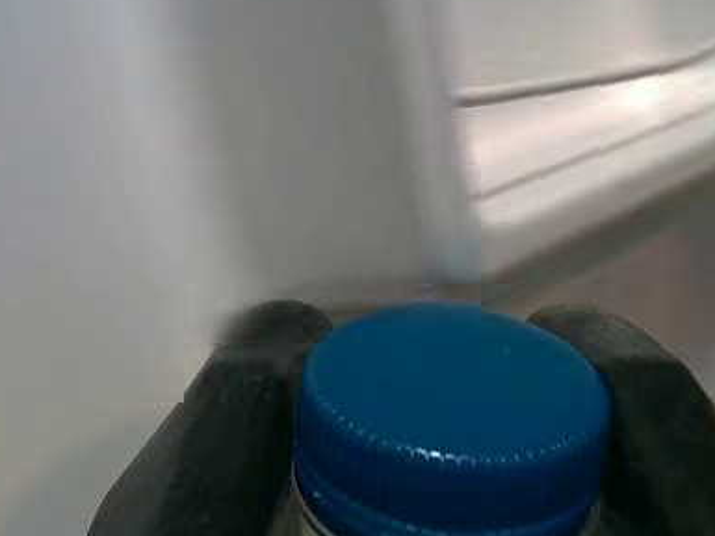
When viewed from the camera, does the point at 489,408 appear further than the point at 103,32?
No

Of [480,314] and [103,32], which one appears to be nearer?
[480,314]

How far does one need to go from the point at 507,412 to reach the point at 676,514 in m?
0.016

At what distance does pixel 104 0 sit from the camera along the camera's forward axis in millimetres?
112

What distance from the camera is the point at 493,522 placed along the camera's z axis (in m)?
0.063

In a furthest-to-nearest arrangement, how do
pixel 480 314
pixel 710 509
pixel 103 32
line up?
pixel 103 32
pixel 480 314
pixel 710 509

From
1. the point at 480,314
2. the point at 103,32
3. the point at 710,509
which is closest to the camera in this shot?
the point at 710,509

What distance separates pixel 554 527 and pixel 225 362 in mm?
35

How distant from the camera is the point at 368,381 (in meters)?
0.070

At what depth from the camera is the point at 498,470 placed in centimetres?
6.2

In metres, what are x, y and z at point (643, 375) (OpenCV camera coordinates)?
(0.028, 0.010, 0.073)

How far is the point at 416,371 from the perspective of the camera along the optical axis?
0.235 feet

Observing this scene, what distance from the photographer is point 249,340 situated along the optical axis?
82 mm

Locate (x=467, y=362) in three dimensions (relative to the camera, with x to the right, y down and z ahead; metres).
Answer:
(0.011, 0.009, 0.073)

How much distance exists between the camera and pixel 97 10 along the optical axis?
11.2 cm

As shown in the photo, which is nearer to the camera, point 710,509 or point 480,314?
point 710,509

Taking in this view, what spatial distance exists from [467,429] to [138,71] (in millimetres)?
80

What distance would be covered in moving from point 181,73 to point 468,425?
7.7 centimetres

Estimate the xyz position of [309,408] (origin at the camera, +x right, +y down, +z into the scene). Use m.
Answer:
(-0.004, 0.013, 0.069)

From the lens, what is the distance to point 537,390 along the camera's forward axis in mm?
69

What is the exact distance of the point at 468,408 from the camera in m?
0.067
